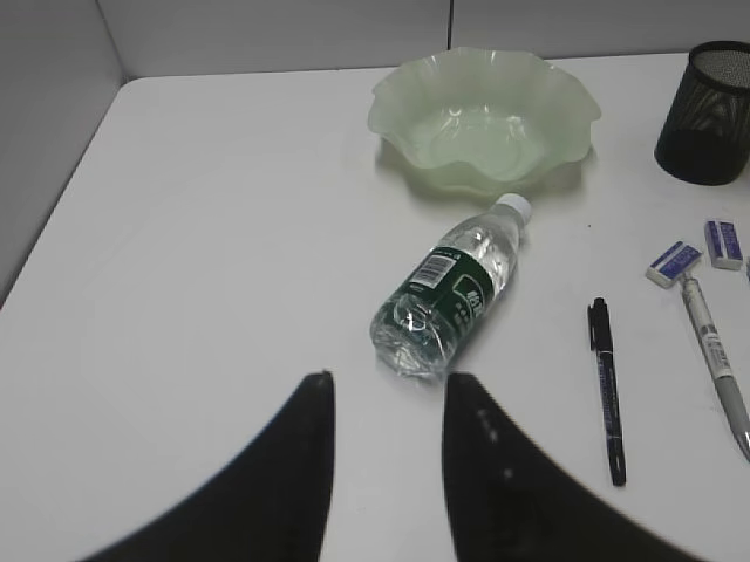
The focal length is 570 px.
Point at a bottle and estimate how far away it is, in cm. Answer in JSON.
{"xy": [425, 321], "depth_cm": 37.2}
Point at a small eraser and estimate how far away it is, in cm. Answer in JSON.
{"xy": [681, 256], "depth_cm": 45.9}
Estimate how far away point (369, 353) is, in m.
0.420
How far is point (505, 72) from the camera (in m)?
0.610
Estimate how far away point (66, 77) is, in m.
0.583
